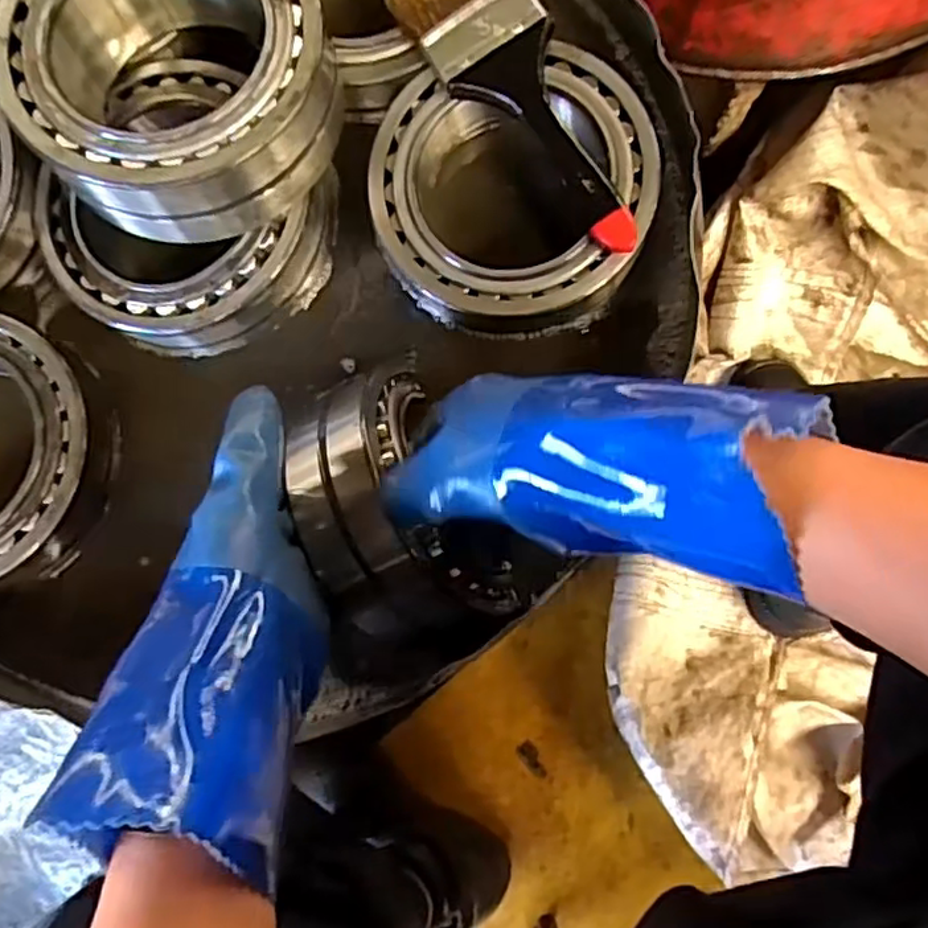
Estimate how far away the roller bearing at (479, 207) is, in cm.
46.0
